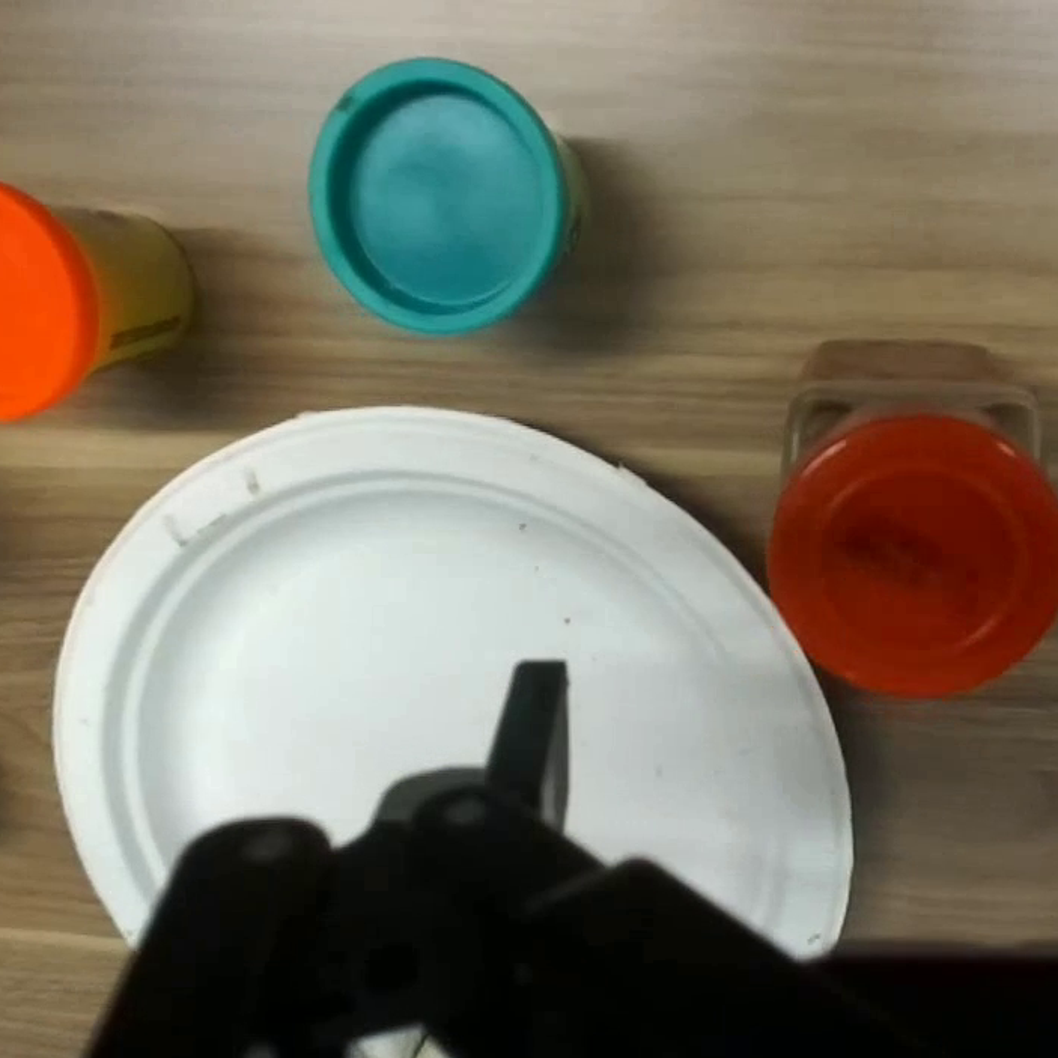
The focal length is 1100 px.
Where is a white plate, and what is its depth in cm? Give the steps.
Location: (402, 547)
Edges: (60, 670), (816, 686)
Size in the image = sqrt((816 - 60)^2 + (686 - 670)^2) = 756 px
True size ≈ 19.9 cm
Depth = focal length * true size / size in the image = 1100 * 19.9 / 756 = 29.0 cm
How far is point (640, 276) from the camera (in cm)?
26.2
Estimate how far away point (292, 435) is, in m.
0.266
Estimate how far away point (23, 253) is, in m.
0.231
